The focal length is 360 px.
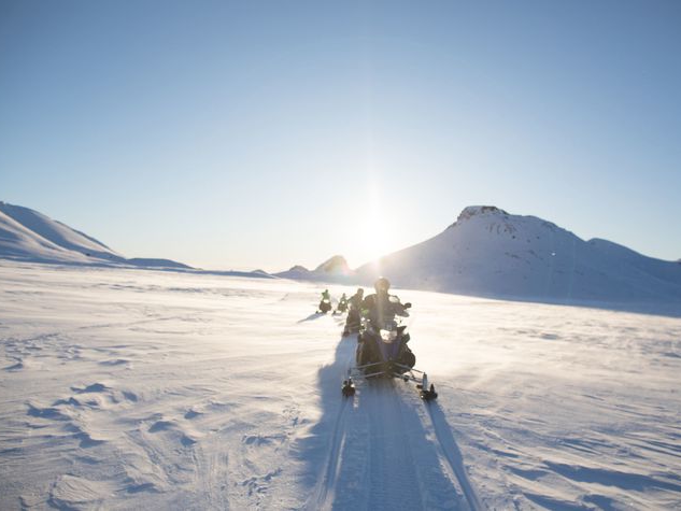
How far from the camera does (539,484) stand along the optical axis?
4.10 m

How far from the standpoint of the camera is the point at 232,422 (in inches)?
224

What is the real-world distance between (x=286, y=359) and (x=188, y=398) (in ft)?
11.7

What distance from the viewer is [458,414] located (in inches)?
247

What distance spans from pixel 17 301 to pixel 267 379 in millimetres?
14368

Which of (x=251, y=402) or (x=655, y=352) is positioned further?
(x=655, y=352)

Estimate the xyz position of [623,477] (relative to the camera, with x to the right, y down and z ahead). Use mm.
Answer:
(3492, 2742, 4323)

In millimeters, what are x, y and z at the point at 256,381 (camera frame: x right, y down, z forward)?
(-1777, 2699, 7790)

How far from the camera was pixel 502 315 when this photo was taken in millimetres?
28830

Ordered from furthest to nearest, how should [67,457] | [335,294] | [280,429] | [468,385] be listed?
[335,294] > [468,385] > [280,429] > [67,457]

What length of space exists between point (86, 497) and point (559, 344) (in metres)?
16.2

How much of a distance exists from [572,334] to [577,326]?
4.63 meters

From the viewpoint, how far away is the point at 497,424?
589 cm

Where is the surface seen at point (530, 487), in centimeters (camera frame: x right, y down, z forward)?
(217, 265, 403)

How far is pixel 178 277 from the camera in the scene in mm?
56783

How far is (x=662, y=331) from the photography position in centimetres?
2067

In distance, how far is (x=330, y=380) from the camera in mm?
8259

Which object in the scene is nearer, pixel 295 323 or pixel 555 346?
pixel 555 346

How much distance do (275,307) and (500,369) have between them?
18.1 m

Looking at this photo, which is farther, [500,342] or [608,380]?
[500,342]

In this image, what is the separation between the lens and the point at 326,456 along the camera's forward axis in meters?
4.59

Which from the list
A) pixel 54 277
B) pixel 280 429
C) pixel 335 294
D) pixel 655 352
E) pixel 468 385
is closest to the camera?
pixel 280 429

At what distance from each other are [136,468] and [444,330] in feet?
52.7
